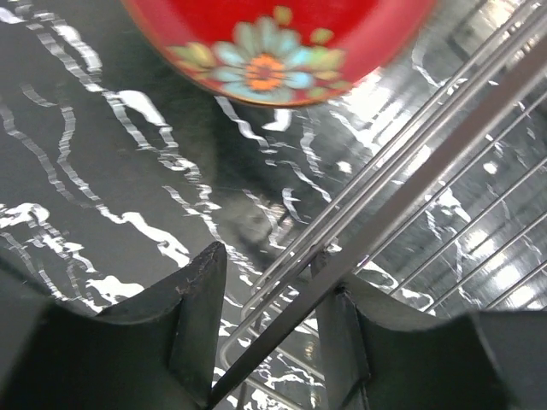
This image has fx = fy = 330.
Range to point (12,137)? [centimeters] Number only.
18.9
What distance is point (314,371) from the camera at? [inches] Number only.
10.3
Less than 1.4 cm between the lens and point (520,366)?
Nope.
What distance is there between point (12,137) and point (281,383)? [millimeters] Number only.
254
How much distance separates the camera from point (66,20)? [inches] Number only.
6.6
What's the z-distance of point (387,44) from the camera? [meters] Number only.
0.161
